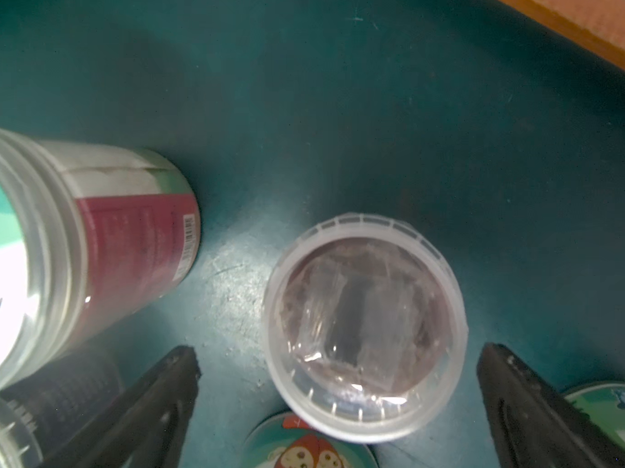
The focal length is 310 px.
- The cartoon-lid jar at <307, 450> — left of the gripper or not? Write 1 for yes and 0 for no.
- 1
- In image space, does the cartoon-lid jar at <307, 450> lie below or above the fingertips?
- below
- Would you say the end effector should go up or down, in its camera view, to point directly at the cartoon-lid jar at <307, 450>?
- down
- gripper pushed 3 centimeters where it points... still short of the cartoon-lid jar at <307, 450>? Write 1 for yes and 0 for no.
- 0
